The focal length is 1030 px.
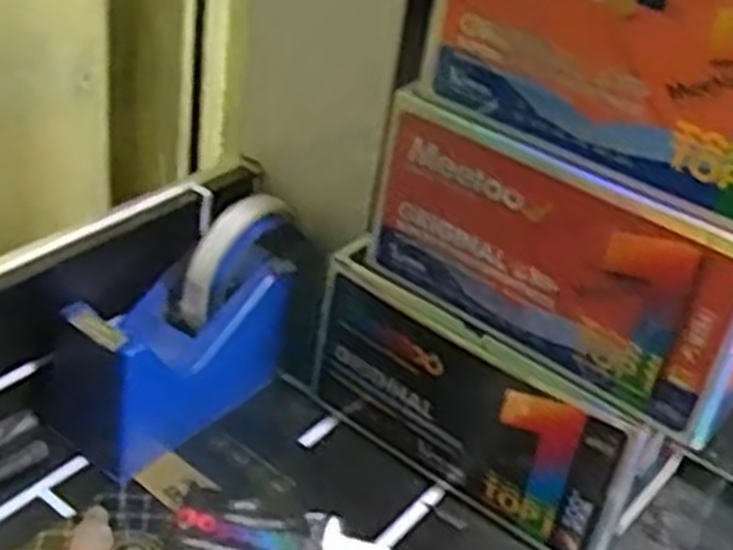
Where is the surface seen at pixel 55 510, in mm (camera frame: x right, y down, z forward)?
(-151, 114, 493)

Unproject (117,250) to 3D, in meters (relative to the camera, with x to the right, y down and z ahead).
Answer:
(-0.132, -0.013, 0.535)

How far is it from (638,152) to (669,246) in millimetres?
38

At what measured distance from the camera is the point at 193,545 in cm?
46.3

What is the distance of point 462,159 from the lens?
1.492ft

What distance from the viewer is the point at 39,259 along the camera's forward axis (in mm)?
494

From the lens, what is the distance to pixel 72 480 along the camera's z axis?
0.51 m

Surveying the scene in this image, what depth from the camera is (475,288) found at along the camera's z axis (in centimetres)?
47.8

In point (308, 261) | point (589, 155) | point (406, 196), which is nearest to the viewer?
point (589, 155)

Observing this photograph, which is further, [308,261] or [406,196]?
[308,261]

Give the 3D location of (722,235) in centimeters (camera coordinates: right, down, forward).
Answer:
(13.3, -1.5, 39.6)

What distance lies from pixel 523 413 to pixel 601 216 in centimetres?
10.5

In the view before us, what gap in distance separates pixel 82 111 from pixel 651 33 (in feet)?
2.51

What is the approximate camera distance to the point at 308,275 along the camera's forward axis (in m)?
0.56

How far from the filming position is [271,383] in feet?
1.89

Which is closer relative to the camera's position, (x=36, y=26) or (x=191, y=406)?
(x=191, y=406)

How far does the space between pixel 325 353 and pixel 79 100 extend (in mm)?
587

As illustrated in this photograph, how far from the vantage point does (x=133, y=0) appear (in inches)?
38.93

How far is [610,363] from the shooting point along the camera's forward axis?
45.0cm

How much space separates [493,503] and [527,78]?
8.34 inches

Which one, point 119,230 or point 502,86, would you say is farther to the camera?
point 119,230

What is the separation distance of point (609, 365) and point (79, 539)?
0.804 feet

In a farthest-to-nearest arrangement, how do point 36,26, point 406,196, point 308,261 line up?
point 36,26 → point 308,261 → point 406,196
